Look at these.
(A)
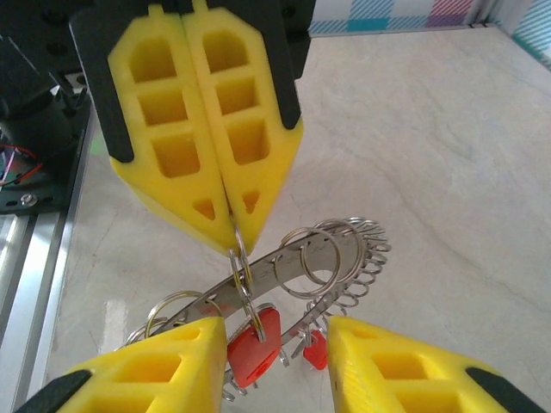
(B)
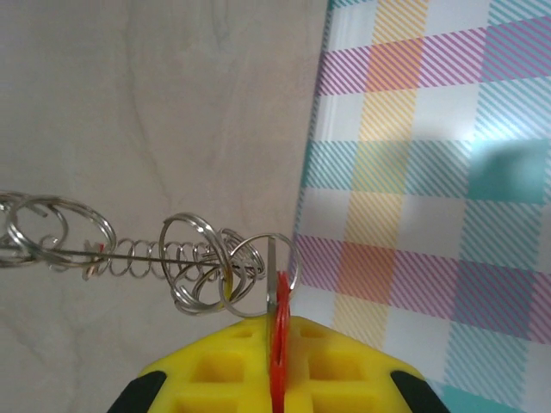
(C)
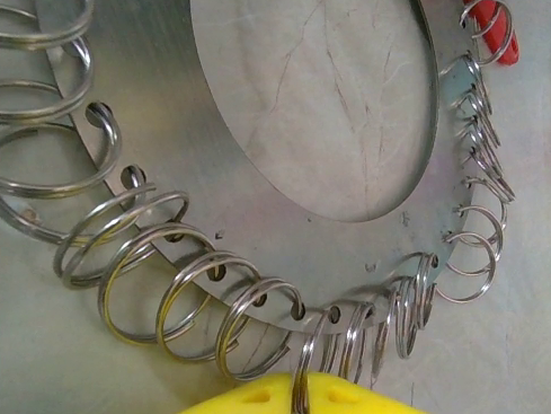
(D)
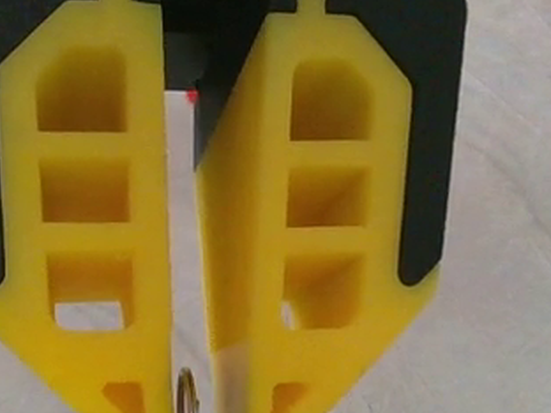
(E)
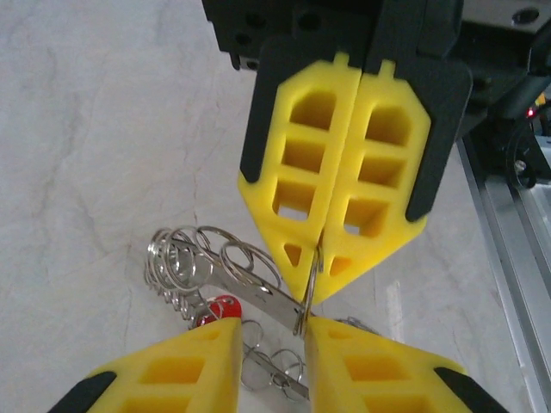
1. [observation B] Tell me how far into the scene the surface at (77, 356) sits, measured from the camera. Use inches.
11.6in.
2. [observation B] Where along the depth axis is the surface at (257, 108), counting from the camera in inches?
18.5in.
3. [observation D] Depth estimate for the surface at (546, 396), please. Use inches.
11.1in.
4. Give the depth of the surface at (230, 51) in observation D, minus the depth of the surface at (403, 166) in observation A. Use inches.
-11.8in.
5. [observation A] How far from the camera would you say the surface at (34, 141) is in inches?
14.2in.
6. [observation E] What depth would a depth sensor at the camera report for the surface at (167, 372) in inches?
2.8in.
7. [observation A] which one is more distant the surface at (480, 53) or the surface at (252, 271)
The surface at (480, 53).
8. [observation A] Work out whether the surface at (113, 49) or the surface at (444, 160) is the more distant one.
The surface at (444, 160).
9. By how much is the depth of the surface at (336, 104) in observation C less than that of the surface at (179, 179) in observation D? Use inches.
8.6in.
